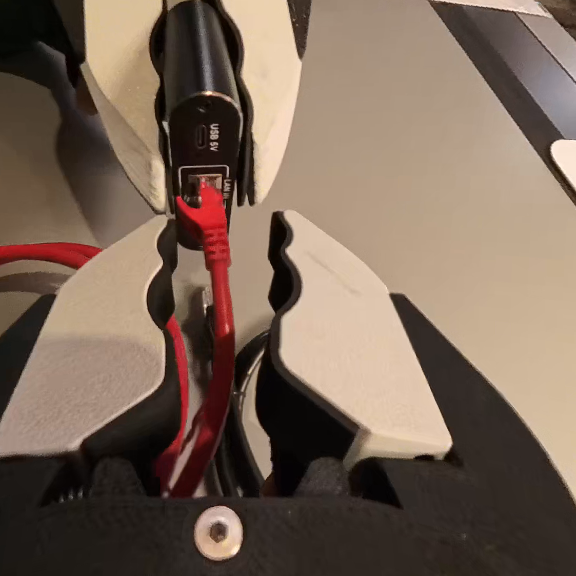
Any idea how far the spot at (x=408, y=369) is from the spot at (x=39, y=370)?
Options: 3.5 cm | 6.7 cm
6.7 cm
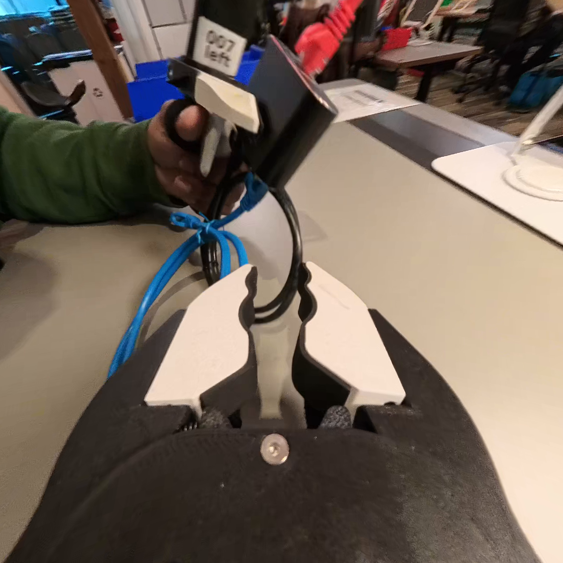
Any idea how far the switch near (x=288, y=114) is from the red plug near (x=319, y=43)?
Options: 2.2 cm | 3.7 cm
3.7 cm
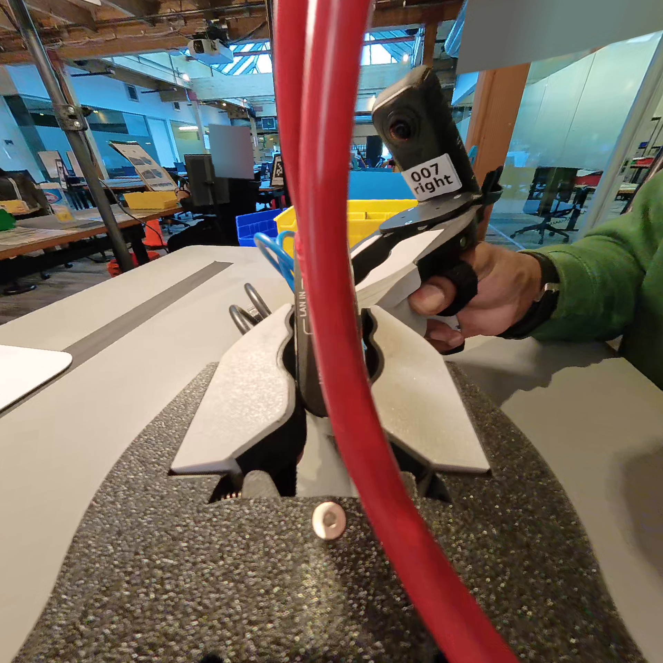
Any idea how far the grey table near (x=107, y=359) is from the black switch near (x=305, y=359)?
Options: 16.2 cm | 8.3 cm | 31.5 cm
31.5 cm
